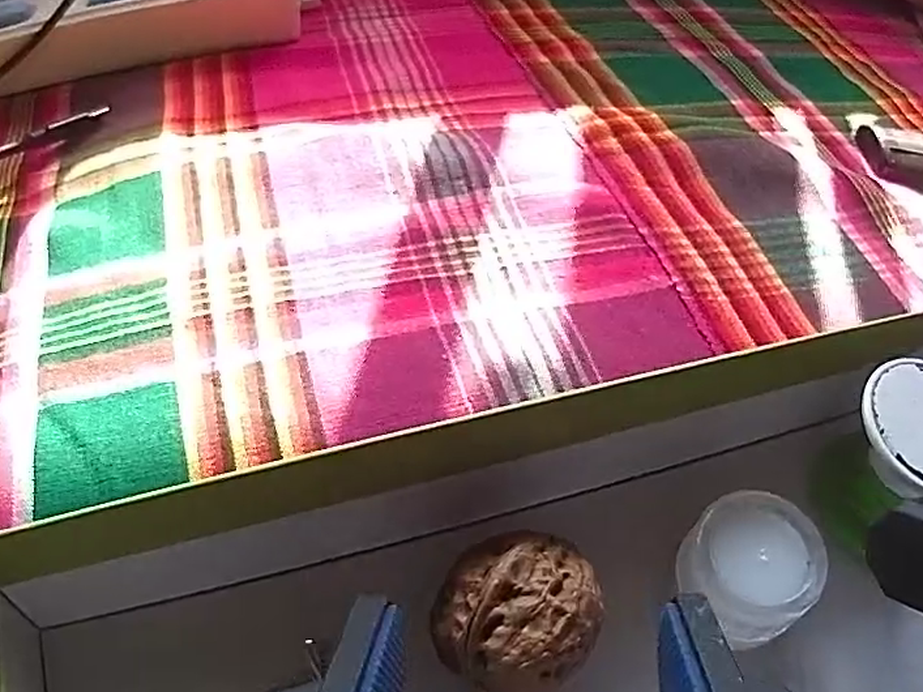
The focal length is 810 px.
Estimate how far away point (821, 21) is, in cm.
33.5
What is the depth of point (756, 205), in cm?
23.3
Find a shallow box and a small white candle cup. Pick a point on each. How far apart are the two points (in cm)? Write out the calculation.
Shallow box: at (217, 532), depth ~ 12.7 cm
Small white candle cup: at (752, 569), depth ~ 13.8 cm
Gap across the image ~ 9.2 cm
Depth gap = 13.8 - 12.7 = 1.1 cm
Straight-line distance = sqrt(gap across the image**2 + depth gap**2) = sqrt(9.2**2 + 1.1**2) = 9.3 cm
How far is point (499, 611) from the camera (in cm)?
12.3
